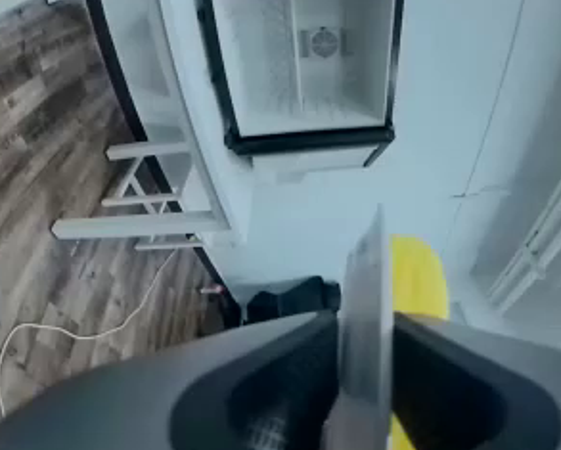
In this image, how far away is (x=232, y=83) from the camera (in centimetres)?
70.8

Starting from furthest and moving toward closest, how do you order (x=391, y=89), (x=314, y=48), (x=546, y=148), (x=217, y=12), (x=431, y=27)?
(x=546, y=148) → (x=431, y=27) → (x=314, y=48) → (x=391, y=89) → (x=217, y=12)

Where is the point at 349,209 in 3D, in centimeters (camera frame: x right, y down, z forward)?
(47.1, -10.0, 197.3)

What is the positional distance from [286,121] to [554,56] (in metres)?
1.722

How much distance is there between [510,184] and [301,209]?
5.601 feet

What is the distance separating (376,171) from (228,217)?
1163 millimetres

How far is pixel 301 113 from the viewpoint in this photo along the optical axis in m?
0.823

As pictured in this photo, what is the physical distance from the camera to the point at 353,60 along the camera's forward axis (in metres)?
0.802

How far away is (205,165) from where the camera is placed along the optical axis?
74.6 centimetres

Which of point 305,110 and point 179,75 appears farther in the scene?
point 305,110

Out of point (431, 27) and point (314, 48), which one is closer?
point (314, 48)

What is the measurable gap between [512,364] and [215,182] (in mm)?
770

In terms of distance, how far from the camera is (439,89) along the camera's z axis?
1.263 metres

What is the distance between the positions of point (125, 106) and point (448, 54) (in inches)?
66.87

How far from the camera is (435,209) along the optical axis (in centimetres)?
202.2

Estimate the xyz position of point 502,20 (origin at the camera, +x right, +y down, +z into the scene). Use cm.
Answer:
(106.8, -102.8, 92.6)

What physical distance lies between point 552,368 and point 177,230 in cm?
100.3

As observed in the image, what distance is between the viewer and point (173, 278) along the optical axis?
6.286ft

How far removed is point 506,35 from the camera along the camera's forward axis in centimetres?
98.1

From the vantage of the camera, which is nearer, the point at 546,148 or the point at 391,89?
the point at 391,89

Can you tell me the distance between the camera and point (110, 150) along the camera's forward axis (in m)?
1.345

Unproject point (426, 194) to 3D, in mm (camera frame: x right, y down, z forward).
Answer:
(1034, -200, 1886)

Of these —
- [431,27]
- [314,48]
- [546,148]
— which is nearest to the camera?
[314,48]
